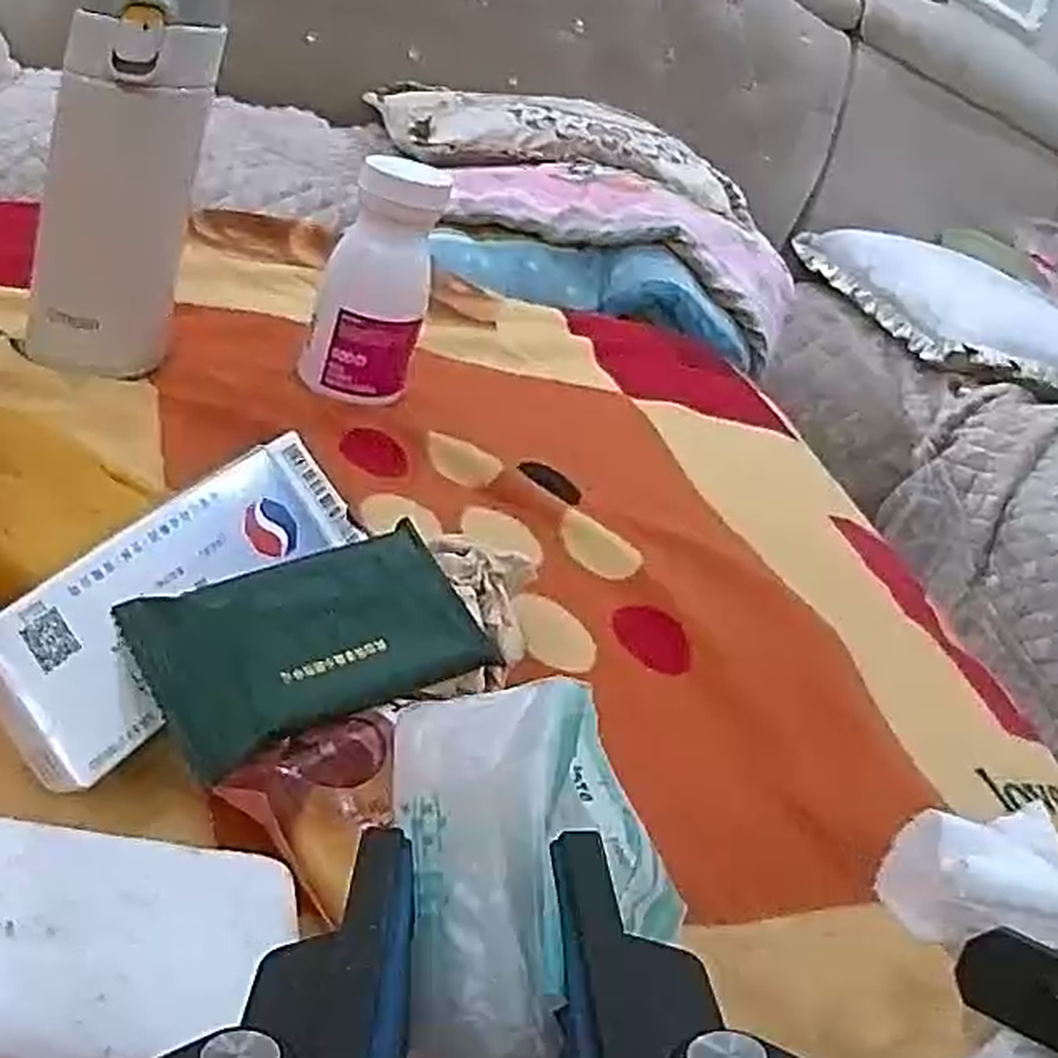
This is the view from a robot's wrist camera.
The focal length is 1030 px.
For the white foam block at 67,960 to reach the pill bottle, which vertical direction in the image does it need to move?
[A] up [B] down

A

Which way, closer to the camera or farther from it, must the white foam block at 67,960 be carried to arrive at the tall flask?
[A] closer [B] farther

B

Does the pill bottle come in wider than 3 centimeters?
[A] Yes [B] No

A

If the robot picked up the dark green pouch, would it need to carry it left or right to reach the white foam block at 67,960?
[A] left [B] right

A

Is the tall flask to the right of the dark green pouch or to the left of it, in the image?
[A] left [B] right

A

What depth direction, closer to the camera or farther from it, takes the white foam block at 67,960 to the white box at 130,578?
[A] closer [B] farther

B

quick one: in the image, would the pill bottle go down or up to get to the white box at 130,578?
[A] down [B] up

A

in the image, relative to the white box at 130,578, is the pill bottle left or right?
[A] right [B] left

A

